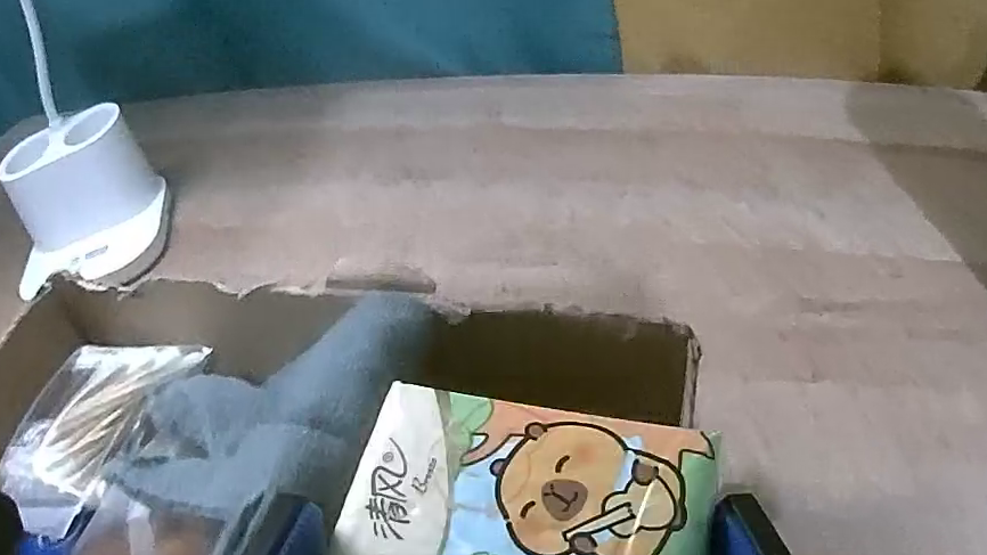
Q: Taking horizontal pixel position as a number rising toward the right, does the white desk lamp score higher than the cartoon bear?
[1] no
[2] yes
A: 1
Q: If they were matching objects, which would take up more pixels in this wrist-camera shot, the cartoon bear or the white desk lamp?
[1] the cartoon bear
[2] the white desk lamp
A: 1
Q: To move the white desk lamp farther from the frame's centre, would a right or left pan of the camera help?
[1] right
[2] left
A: 1
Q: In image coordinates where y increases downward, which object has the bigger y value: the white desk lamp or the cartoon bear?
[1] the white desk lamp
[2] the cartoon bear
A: 2
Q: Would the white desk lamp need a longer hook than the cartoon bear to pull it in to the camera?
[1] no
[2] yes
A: 2
